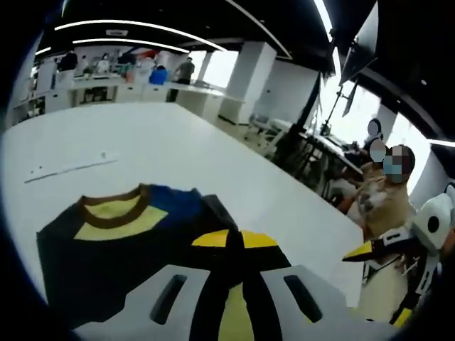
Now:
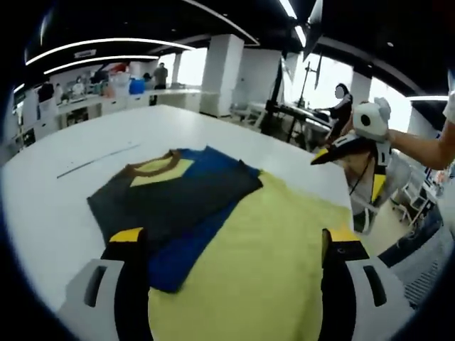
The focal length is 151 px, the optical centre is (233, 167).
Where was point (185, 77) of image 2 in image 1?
[211, 77]
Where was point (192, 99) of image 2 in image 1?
[213, 101]
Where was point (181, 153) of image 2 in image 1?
[153, 195]
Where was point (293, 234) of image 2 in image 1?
out of view
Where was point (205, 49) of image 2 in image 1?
[236, 53]
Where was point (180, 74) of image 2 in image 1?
[207, 73]
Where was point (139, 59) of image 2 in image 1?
[170, 49]
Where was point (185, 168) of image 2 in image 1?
[149, 225]
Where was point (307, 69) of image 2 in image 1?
[339, 93]
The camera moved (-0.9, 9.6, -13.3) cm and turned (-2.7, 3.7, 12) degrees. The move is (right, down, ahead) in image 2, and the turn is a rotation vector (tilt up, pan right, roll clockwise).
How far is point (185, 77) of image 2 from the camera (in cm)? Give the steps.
Same point in image 1: (211, 77)
Lens distortion: too large to triangulate
Estimated depth: about 471.4 cm
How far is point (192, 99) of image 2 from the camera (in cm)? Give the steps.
Same point in image 1: (213, 101)
Lens distortion: too large to triangulate
Estimated depth: about 277.2 cm
